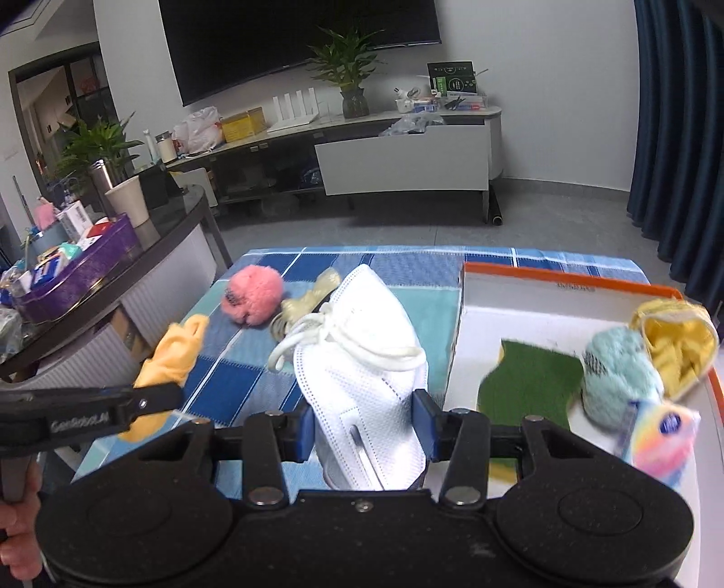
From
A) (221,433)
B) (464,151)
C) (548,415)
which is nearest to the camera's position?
(221,433)

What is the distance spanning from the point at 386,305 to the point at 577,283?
0.209 metres

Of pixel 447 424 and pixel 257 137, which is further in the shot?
pixel 257 137

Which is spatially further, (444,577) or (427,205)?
(427,205)

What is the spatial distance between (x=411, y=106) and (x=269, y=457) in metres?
1.252

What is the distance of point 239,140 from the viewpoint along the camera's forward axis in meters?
1.267

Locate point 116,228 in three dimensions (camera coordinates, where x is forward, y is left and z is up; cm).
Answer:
(43.3, 42.6, 14.8)

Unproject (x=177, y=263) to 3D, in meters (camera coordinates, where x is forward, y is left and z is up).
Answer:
(0.582, 0.380, 0.105)

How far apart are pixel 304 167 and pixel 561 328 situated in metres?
1.268

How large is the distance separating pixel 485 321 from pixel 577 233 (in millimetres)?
1109

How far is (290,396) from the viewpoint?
268 millimetres

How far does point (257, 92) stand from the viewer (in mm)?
1287

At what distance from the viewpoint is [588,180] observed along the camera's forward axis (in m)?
1.248

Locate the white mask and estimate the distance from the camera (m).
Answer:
(362,362), 0.124 m

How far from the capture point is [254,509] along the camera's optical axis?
53 millimetres

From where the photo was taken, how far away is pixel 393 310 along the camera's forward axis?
0.469 feet

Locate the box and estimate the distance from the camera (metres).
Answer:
(561, 276), 0.256 metres

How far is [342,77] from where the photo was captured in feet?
3.413

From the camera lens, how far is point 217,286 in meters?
0.424
